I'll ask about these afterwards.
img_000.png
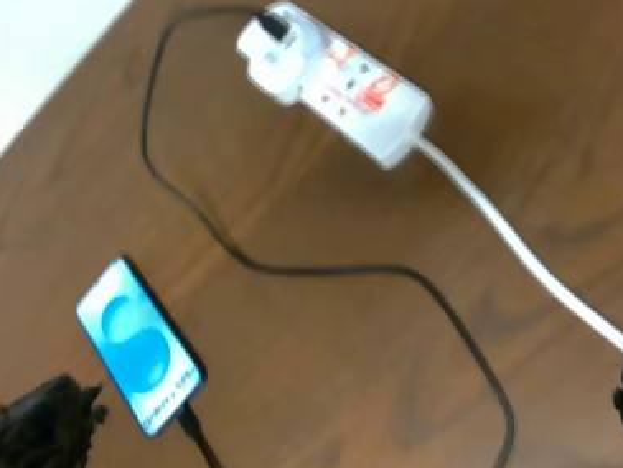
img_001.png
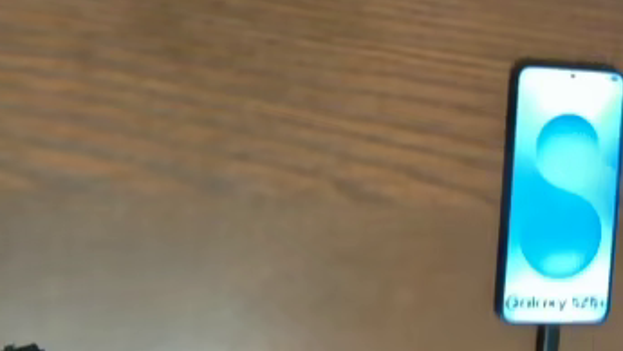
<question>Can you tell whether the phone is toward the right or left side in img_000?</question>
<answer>left</answer>
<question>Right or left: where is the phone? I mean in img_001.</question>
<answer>right</answer>
